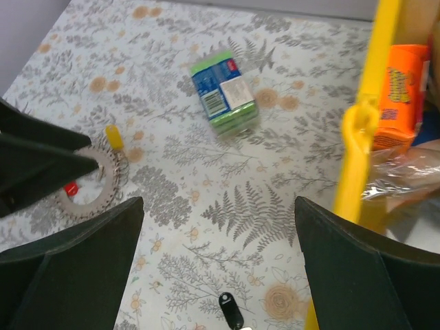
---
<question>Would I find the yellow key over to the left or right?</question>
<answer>Left</answer>
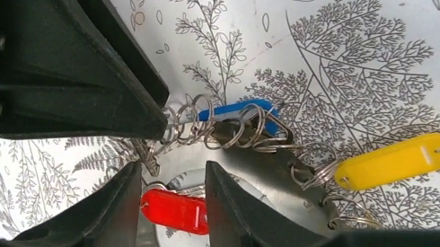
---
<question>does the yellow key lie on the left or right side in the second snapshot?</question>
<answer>Right</answer>
